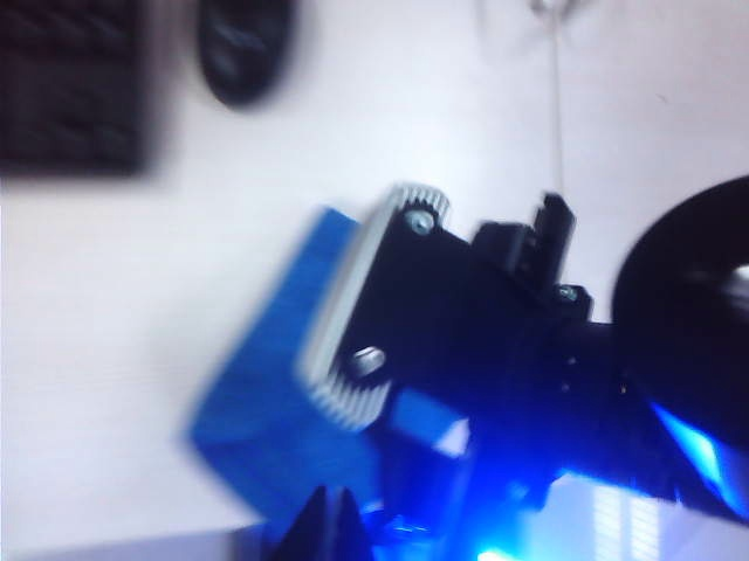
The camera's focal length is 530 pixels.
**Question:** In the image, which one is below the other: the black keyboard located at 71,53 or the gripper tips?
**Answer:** In the image, the gripper tips are below the black keyboard located at 71,53.

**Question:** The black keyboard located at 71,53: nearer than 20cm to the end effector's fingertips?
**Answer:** no

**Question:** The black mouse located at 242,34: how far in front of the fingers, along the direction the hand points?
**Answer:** Around 26.8cm forward.

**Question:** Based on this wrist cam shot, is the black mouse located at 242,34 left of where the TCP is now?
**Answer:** yes

